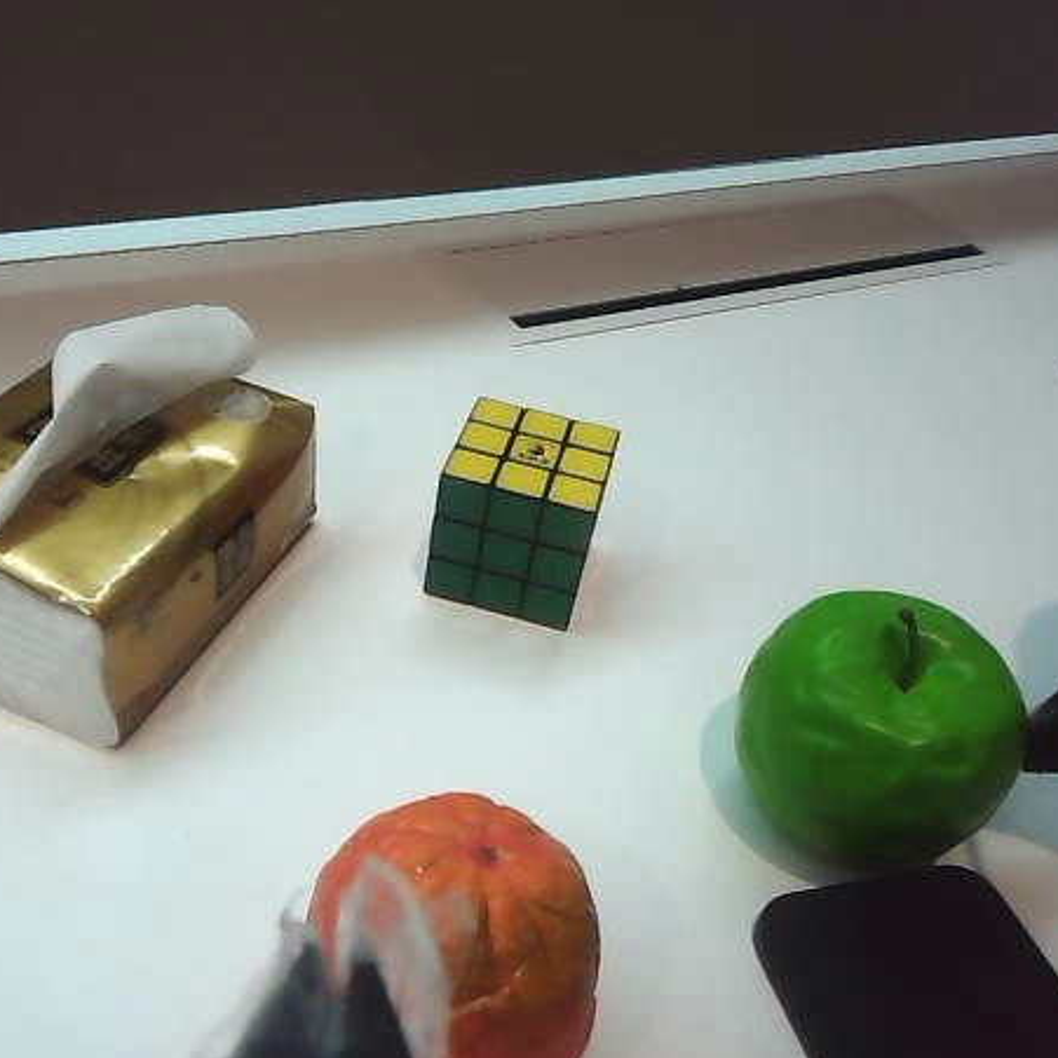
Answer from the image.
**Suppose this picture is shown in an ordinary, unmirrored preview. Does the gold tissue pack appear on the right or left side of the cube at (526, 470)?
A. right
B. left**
B. left

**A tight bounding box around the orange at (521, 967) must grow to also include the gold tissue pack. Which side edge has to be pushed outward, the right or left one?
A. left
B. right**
A. left

